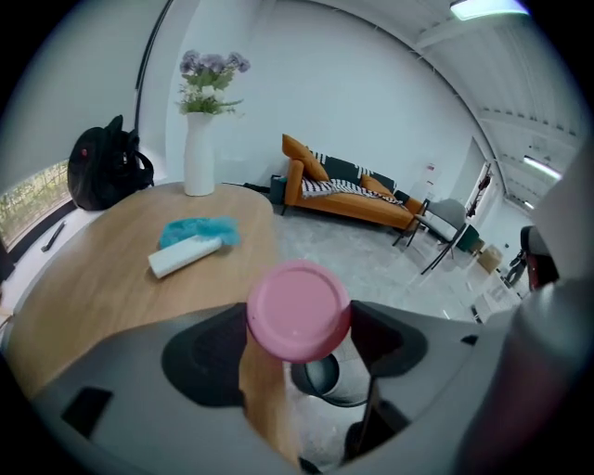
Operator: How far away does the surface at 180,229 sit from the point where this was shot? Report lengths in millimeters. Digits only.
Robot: 204
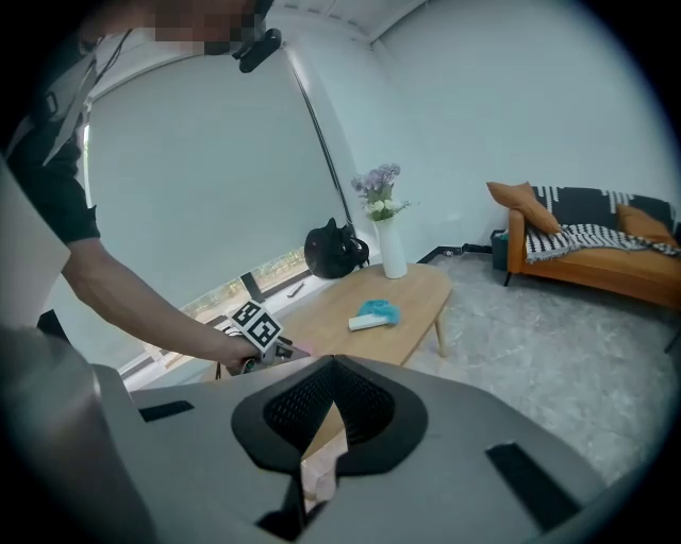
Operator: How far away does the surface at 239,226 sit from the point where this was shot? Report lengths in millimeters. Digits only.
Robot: 901
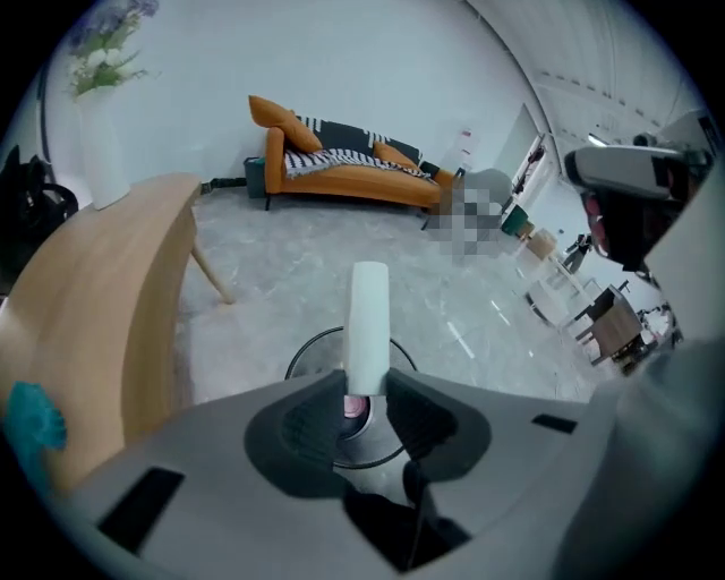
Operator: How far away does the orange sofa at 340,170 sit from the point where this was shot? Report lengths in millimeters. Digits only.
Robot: 1001
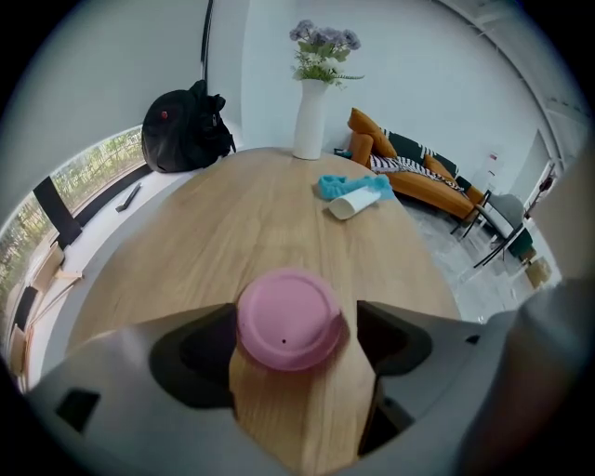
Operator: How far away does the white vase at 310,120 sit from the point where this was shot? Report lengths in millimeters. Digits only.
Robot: 339
